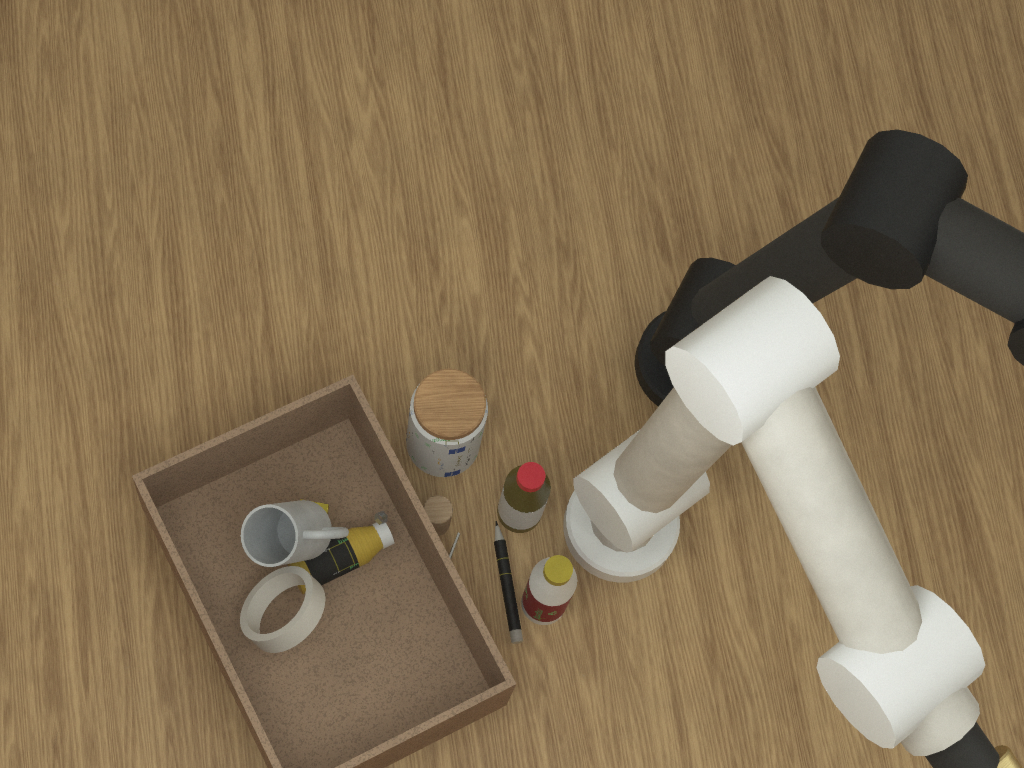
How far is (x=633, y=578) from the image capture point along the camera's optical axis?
217.8 centimetres

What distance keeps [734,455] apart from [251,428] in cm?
56.2

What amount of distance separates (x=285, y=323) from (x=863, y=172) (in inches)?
30.75

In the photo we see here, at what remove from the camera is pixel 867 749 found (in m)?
2.15

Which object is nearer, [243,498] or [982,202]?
[243,498]

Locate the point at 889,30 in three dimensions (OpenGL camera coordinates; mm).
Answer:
(477, 447, -2470)

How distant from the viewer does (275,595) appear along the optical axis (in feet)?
6.95

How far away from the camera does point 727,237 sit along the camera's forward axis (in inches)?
92.58

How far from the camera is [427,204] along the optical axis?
2.33 m

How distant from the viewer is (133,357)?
2.23 metres

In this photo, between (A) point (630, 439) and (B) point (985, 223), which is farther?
(A) point (630, 439)

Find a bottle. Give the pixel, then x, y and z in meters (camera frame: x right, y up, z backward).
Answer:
(347, 553), at (-0.179, -0.185, -2.132)

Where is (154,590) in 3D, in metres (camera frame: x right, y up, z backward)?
(-0.392, -0.227, -2.145)

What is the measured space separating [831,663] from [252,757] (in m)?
0.71

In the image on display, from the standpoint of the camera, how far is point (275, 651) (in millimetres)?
2062

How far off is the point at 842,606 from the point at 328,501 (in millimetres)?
726

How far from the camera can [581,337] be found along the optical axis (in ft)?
7.52

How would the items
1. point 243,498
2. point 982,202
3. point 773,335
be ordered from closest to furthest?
1. point 773,335
2. point 243,498
3. point 982,202
